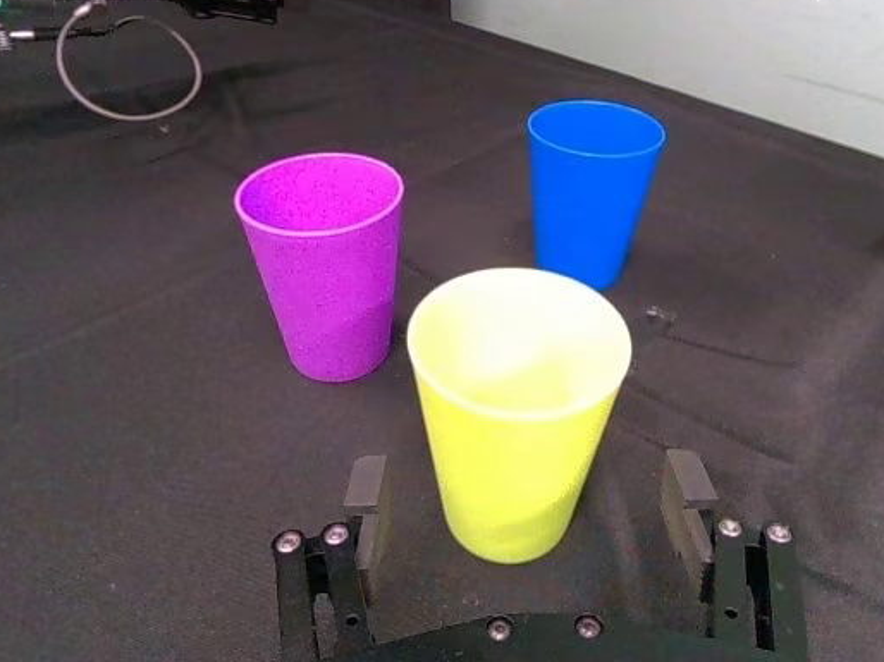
camera-to-yellow-green cup located at (520, 353) distance: 22.7 centimeters
the purple cup located at (317, 214) real width: 5.2 centimeters
object width the yellow-green cup located at (520, 353): 5.3 centimeters
the purple cup located at (317, 214) depth (from camera): 29.4 centimeters
lens-to-blue cup located at (589, 236) distance: 31.9 centimeters
point-to-point distance the yellow-green cup located at (520, 353)–the purple cup located at (317, 214): 12.0 centimeters
